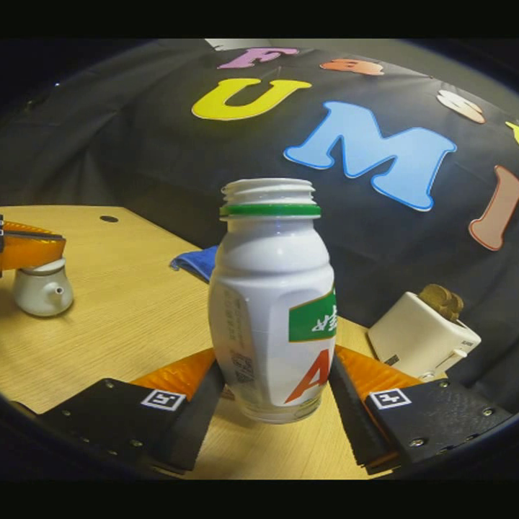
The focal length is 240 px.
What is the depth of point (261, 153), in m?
0.48
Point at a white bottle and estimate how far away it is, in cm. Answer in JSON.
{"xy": [272, 280], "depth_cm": 8.3}
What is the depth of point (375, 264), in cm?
48.0
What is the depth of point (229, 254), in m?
0.09
